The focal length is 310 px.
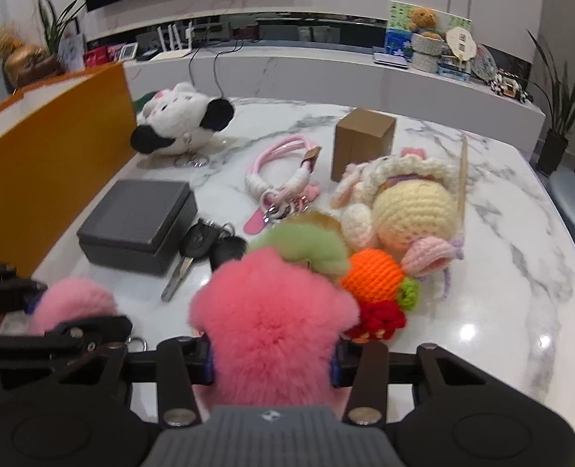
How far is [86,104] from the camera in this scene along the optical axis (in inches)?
9.76

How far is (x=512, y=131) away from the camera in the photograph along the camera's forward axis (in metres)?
1.11

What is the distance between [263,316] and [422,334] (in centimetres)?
12.9

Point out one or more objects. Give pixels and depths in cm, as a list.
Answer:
- crocheted doll (405, 212): 16.5 cm
- crocheted carrot (375, 279): 16.4 cm

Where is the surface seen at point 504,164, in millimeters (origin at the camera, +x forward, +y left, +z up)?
(355, -300, 99)

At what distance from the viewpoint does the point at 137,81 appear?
1.37 m

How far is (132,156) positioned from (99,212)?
16.0cm

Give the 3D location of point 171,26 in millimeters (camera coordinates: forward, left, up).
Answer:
(1317, 593, 1101)

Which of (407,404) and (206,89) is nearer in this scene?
(407,404)

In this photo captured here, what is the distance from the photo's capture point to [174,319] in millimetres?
188

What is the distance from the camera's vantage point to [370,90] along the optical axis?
1210 mm

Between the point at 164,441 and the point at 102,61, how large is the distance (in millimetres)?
2158

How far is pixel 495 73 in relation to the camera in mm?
1105

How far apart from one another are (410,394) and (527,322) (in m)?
0.12

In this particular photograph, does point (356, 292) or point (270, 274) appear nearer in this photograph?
point (270, 274)

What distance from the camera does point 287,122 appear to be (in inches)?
15.99

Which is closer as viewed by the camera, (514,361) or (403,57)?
(514,361)

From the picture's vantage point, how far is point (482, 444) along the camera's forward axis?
0.134ft
